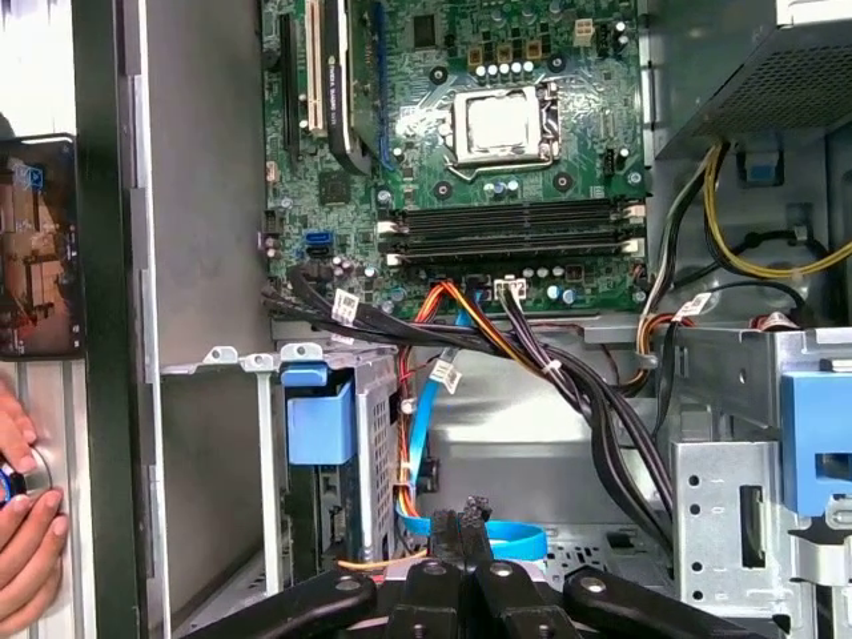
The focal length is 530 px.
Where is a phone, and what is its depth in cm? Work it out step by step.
Location: (43, 312)
Edges: (42, 136), (42, 358)
Apparent size = 358 - 136 = 222 px
True size ≈ 16.5 cm
Distance from the camera = focal length * true size / apparent size = 530 * 16.5 / 222 = 39.4 cm
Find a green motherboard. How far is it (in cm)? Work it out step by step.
Location: (454, 139)
Edges: (266, 159), (642, 159)
Apparent size = 642 - 266 = 376 px
True size ≈ 24.3 cm
Distance from the camera = focal length * true size / apparent size = 530 * 24.3 / 376 = 34.3 cm
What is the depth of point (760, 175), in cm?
32.0
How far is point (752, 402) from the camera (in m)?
0.195
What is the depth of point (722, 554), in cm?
18.0
